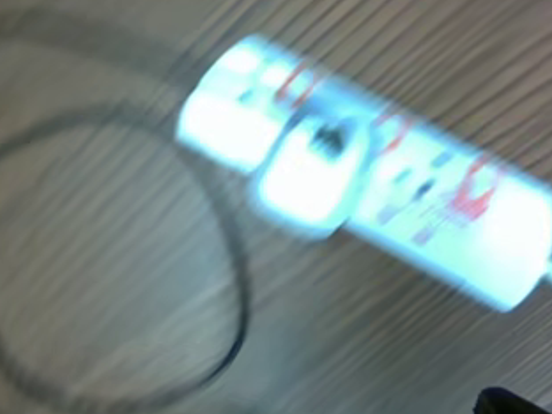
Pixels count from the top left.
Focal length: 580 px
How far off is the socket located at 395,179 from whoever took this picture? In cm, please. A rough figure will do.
31 cm

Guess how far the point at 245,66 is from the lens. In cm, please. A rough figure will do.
32 cm

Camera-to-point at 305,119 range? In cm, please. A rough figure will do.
29 cm

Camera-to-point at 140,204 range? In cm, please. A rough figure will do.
35 cm

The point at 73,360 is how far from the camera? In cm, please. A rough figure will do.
35 cm

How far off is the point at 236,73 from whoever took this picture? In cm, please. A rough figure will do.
32 cm

